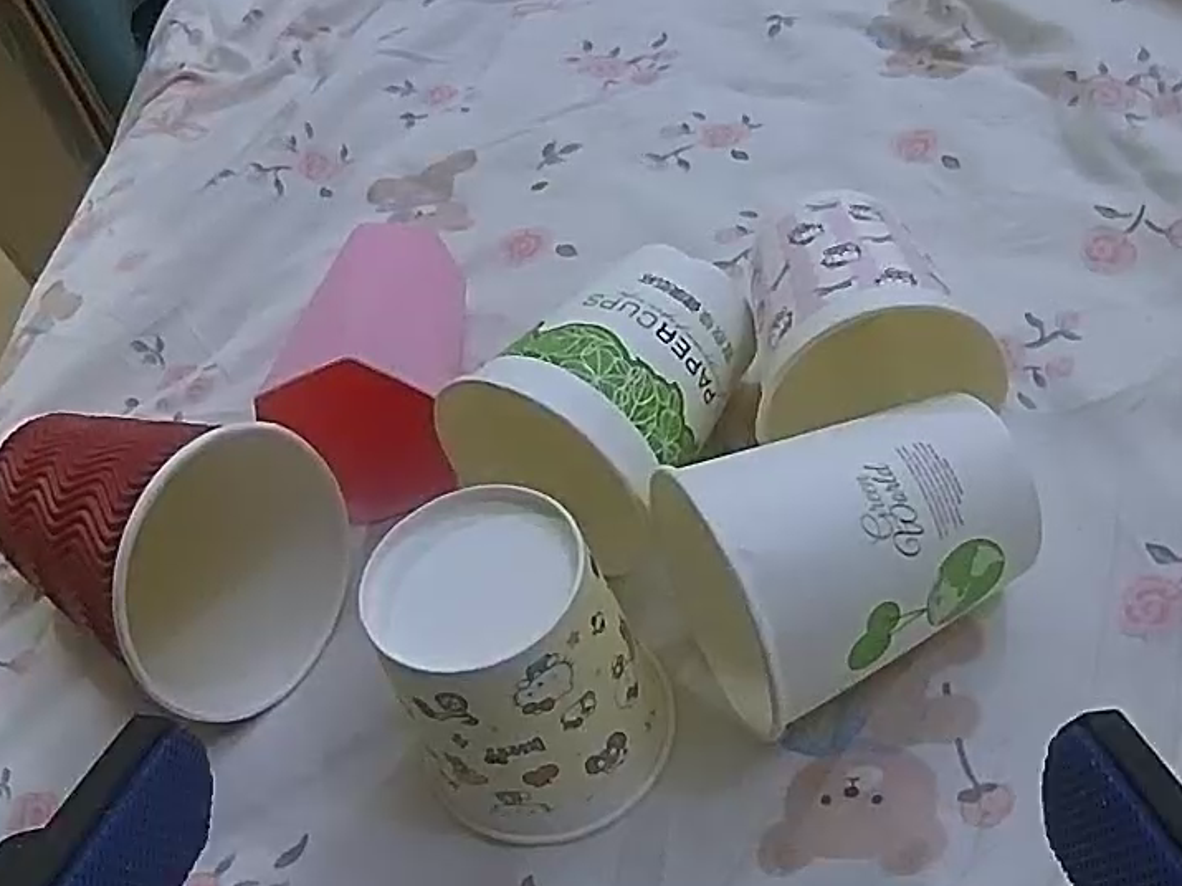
Question: Which sideways nudge to the pink-patterned cup located at x=863, y=329 is the risky one with the small patterned cup located at x=543, y=718 nearby, right or left from the camera's view?
Options: left | right
Answer: left

Question: For someone facing the camera, would it be right to tell them the small patterned cup located at x=543, y=718 is on their left compared to the pink-patterned cup located at x=863, y=329?
Options: no | yes
Answer: no

